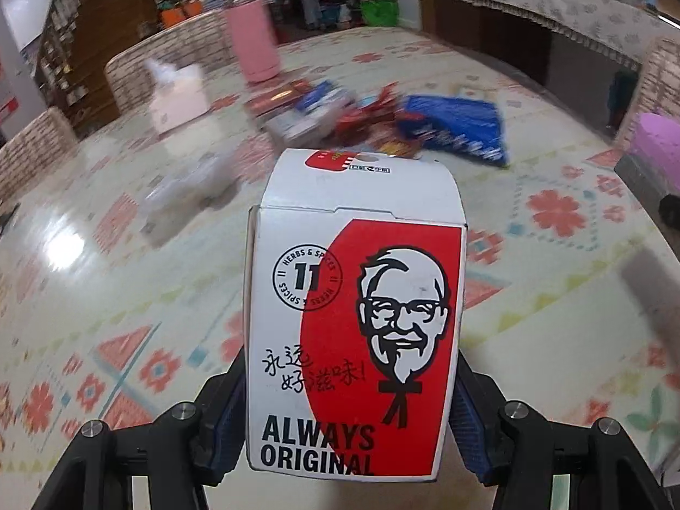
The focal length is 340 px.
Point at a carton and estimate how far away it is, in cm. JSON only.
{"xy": [353, 284], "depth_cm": 8.2}
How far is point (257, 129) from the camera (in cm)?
38.5
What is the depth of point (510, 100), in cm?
35.6
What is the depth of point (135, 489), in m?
0.147
